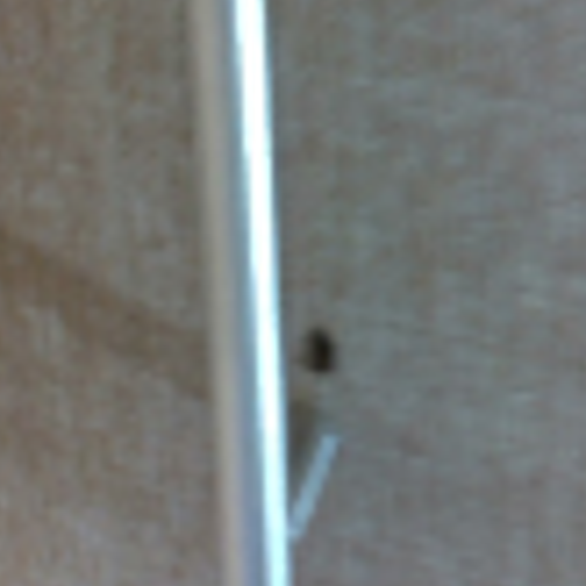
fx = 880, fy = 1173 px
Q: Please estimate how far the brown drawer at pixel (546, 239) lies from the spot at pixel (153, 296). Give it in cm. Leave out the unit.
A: 7.4
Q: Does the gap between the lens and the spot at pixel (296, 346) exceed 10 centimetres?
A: Yep.
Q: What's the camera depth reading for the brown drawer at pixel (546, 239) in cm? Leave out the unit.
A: 14.6
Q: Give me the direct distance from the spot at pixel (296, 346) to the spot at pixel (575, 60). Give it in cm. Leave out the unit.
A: 6.3
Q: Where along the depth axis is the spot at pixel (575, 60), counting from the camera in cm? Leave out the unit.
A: 13.6
